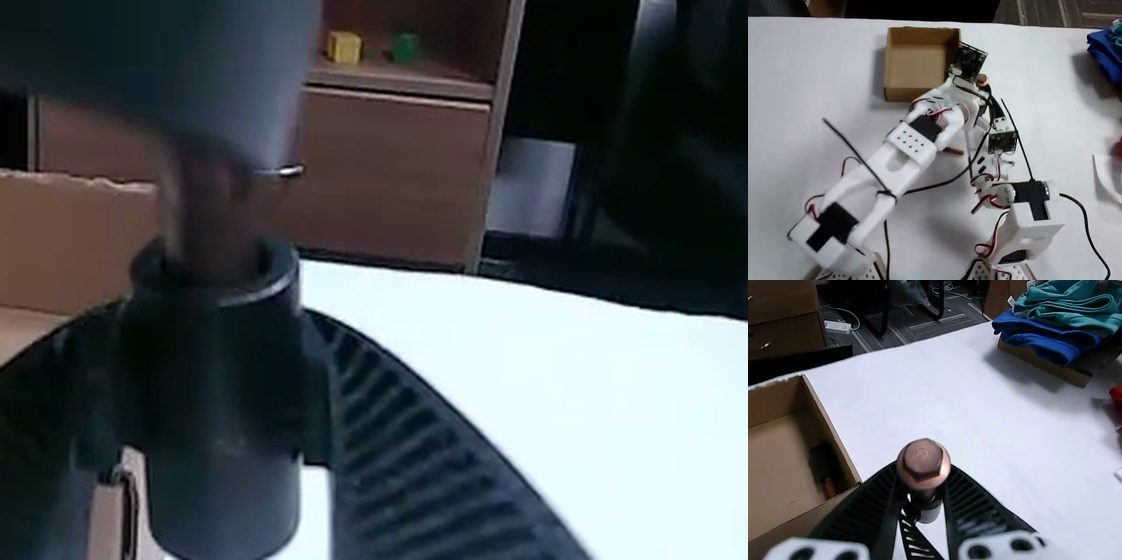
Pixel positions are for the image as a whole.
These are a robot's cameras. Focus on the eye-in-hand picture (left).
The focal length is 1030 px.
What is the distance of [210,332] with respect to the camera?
0.118 metres

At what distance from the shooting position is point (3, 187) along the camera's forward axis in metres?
0.333

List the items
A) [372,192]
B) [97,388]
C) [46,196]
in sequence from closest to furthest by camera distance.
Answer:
[97,388]
[46,196]
[372,192]

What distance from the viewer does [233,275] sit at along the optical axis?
120 mm

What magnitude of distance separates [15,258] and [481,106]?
0.840 meters

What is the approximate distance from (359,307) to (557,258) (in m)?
1.717

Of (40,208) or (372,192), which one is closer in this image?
(40,208)

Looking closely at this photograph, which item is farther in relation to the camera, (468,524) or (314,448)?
(314,448)

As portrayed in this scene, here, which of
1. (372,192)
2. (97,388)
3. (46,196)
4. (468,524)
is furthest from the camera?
(372,192)

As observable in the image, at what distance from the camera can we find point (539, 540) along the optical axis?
94 millimetres

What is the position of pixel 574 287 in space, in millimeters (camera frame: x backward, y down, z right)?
(-2072, 10, 383)

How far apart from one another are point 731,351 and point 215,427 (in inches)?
12.45

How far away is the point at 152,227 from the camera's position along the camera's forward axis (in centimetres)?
33.8

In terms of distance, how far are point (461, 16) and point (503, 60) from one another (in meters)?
0.207

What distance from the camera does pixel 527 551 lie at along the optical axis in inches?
3.64

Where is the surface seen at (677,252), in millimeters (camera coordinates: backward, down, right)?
(-1957, -54, 544)

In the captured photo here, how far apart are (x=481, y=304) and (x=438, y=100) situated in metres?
0.752

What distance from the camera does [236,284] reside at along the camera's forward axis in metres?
0.120

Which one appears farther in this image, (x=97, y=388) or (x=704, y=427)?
(x=704, y=427)

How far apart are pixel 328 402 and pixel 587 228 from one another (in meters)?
1.952

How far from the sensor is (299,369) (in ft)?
0.415

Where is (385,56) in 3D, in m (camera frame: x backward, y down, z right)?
(-1.207, -0.262, 0.015)

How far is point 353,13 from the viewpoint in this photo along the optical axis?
1379 mm
